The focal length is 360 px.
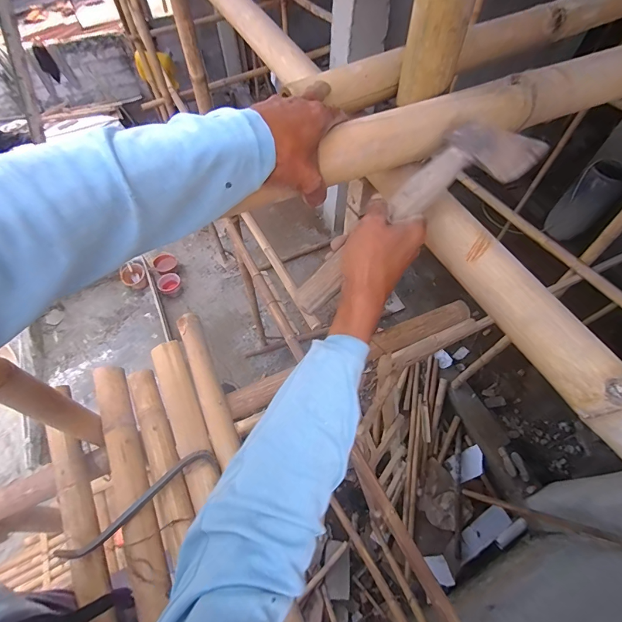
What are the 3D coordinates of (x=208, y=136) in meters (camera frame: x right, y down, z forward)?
(-0.079, -0.134, 0.272)

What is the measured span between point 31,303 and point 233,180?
7.31 inches

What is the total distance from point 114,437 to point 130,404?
2.81 inches

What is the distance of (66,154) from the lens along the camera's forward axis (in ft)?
0.81

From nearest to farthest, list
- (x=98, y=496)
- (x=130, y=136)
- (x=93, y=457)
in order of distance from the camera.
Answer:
1. (x=130, y=136)
2. (x=93, y=457)
3. (x=98, y=496)

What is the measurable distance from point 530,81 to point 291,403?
1.473 feet

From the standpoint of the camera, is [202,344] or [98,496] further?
[98,496]

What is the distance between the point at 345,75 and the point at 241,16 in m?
0.35

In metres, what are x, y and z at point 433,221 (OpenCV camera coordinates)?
(0.137, -0.100, 0.397)

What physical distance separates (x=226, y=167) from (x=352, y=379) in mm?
210

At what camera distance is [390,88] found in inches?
17.68

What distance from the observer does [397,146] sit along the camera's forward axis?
0.39 metres

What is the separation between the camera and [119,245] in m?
0.29

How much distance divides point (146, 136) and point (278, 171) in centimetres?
10.8

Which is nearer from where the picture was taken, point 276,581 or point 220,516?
point 276,581

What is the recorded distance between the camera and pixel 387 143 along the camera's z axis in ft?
1.22

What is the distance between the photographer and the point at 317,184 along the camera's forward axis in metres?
0.34

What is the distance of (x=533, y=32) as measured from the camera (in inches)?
20.21

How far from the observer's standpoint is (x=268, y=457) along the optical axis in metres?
0.31

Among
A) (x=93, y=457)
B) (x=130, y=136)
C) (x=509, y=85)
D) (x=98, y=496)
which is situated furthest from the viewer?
(x=98, y=496)

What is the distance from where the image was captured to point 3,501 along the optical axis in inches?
28.92

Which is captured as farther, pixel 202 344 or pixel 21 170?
pixel 202 344

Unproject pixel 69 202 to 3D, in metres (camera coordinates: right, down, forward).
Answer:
(-0.169, -0.076, 0.249)
